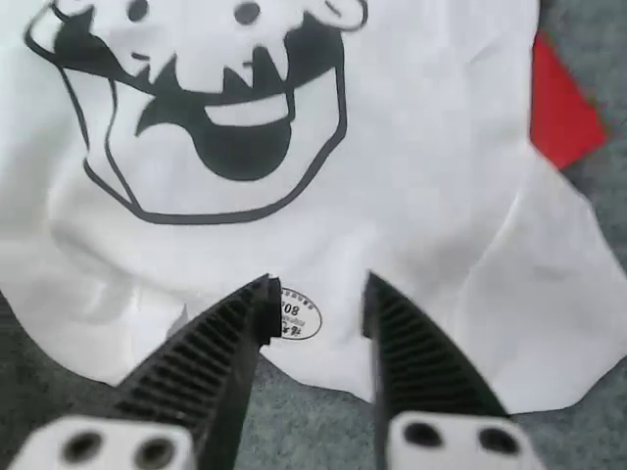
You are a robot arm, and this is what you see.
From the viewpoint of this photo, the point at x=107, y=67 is 9 in away.
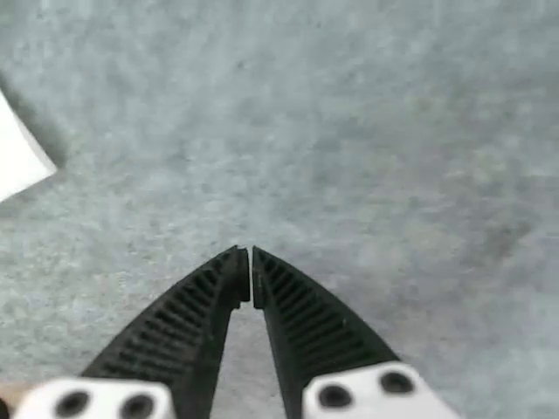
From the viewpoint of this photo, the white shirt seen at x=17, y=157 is 5 in away.
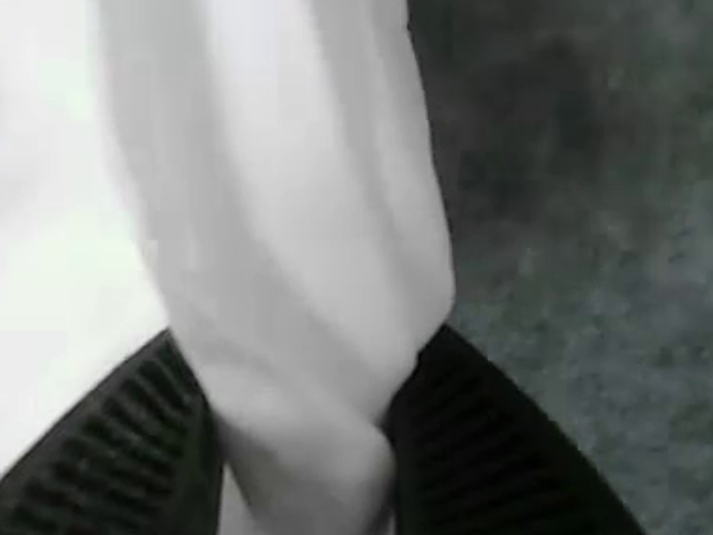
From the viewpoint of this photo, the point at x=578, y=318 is 6 in away.
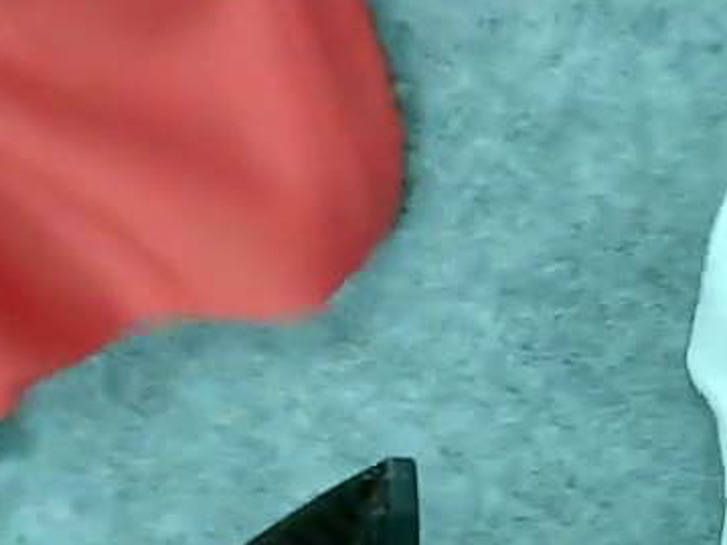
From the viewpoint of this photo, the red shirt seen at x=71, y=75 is 5 in away.
